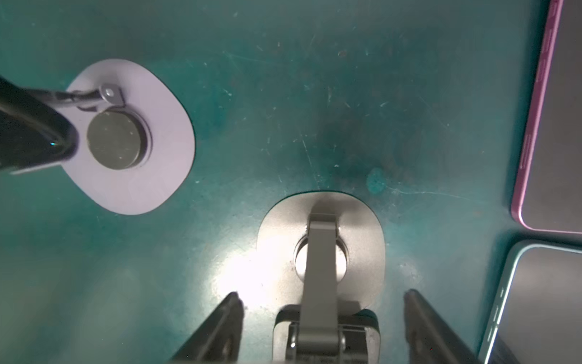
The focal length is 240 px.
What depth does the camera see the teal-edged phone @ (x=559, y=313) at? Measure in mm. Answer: Roughly 142 mm.
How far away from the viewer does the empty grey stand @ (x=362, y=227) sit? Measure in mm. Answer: Roughly 150 mm.
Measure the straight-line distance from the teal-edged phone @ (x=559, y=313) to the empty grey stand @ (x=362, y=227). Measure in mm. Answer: Roughly 137 mm.
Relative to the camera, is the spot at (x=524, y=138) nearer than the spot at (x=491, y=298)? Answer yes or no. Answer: Yes.
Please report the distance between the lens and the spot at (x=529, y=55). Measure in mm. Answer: Roughly 122 mm.
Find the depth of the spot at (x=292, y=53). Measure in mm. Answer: Roughly 137 mm.
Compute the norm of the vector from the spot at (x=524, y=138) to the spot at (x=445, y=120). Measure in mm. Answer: Roughly 48 mm.
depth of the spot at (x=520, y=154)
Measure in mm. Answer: Roughly 132 mm.
